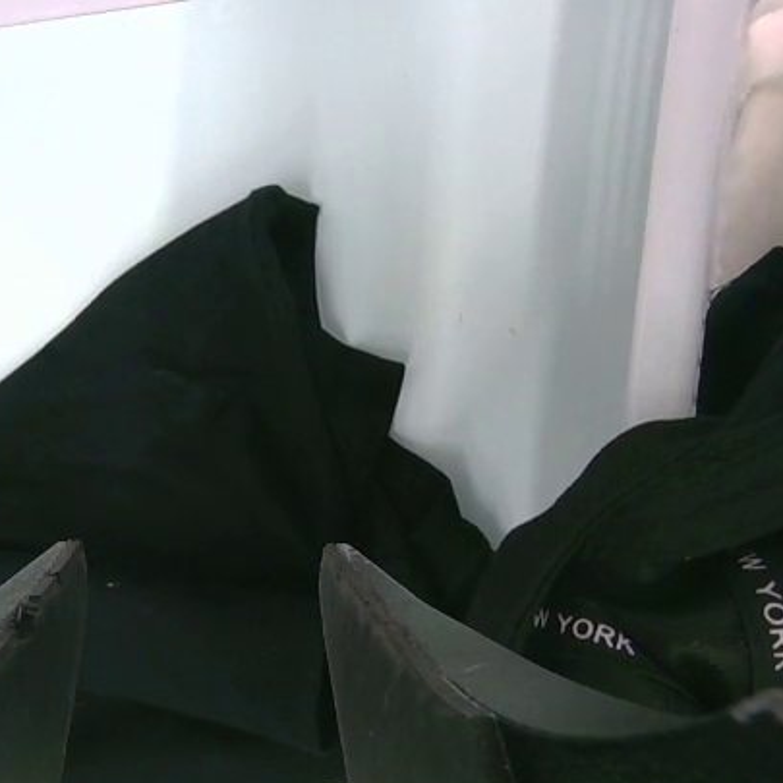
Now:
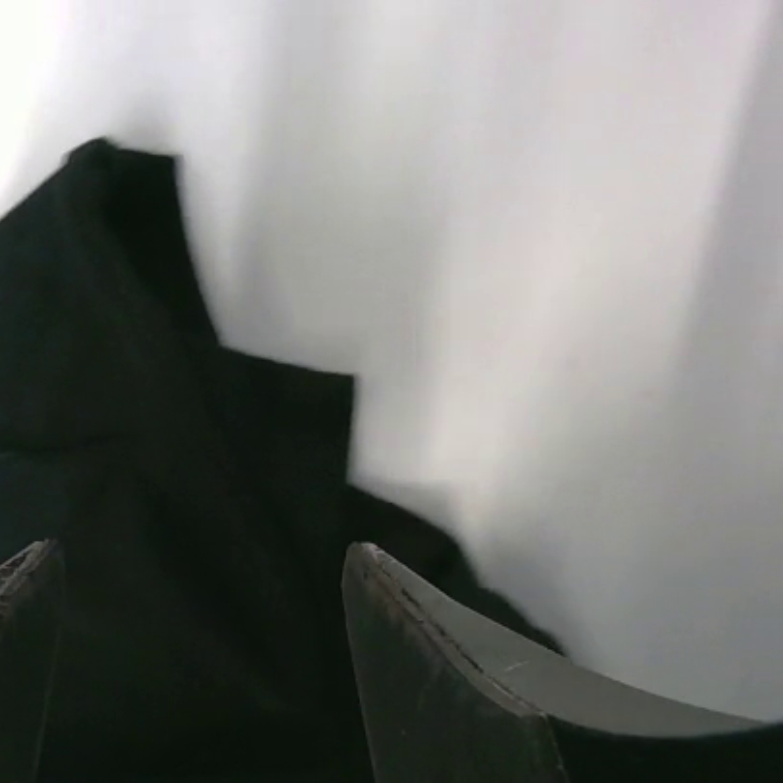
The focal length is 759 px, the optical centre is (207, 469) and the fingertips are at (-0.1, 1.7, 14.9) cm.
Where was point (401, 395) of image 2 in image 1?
[421, 377]
